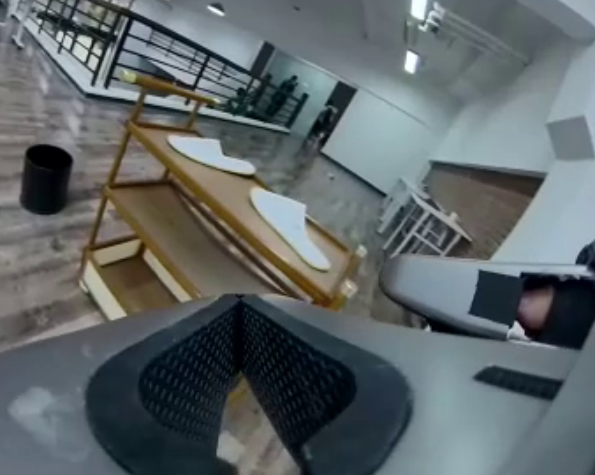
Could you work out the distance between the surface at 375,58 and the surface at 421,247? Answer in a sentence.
As the crow flies, the surface at 375,58 to the surface at 421,247 is 13.5 ft.
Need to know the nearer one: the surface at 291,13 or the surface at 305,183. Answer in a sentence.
Between the surface at 291,13 and the surface at 305,183, the one closer to the camera is the surface at 305,183.
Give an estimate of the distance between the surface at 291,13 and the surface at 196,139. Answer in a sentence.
The surface at 291,13 and the surface at 196,139 are 19.6 ft apart.
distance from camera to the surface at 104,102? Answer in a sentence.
The surface at 104,102 appears at a camera distance of 6.6 ft.
